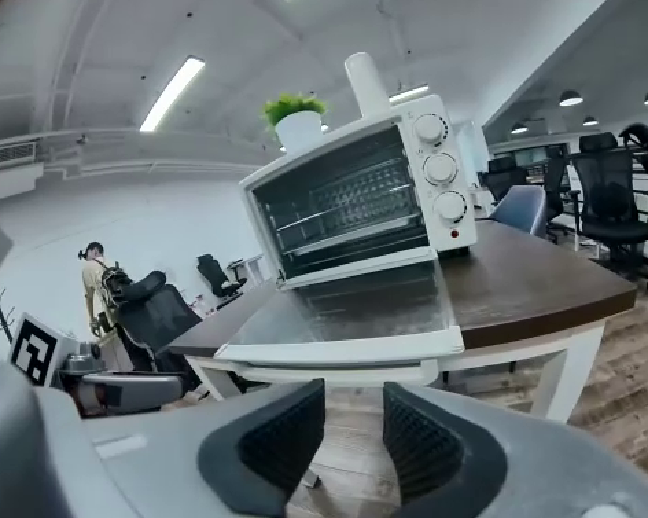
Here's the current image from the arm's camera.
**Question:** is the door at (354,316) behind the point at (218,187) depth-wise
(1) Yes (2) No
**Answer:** 2

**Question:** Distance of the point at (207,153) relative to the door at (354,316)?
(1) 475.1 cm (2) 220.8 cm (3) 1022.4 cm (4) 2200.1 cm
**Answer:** 1

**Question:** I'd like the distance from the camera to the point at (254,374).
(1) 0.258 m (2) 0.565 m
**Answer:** 1

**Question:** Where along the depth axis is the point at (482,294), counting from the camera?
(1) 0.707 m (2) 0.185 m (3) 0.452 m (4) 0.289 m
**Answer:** 2

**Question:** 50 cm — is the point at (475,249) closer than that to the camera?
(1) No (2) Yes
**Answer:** 2

